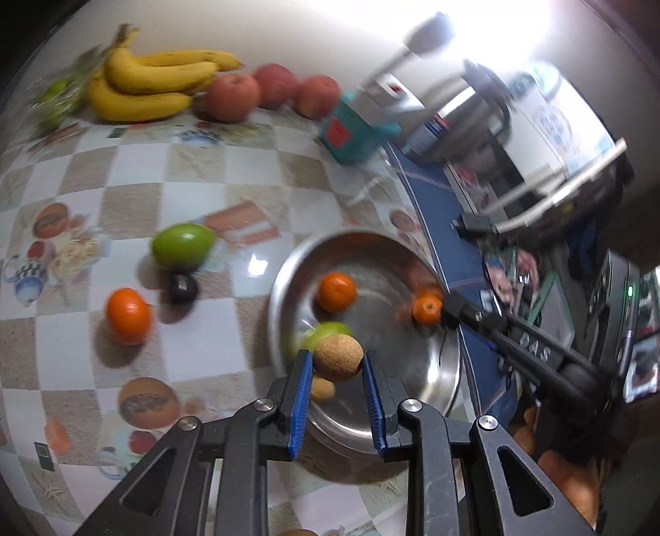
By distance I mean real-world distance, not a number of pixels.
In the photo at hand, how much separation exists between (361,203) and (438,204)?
216 millimetres

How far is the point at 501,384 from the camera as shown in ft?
1.228

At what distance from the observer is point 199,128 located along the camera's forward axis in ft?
0.759

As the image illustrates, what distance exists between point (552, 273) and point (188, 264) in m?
0.773

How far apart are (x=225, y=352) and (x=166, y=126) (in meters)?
0.275

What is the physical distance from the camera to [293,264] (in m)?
0.206

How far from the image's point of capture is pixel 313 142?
1.057 ft

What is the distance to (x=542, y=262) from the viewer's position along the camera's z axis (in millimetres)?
572

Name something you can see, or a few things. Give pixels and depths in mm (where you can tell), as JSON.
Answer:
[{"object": "green fruit", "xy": [326, 332]}, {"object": "steel bowl", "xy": [285, 285], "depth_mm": 195}, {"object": "round tan fruit", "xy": [338, 358], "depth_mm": 119}, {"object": "tangerine", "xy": [128, 316], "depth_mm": 124}]

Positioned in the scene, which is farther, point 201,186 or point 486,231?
point 486,231

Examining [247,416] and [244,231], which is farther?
[244,231]

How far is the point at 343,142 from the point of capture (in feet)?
1.006

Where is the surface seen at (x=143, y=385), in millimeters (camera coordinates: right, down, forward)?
(-143, 71, 141)

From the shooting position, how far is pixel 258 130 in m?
0.277

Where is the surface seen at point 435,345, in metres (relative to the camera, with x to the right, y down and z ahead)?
(0.128, 0.070, 0.297)

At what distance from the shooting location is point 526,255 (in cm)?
54.3

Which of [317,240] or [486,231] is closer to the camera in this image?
[317,240]

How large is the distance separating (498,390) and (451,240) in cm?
29.0
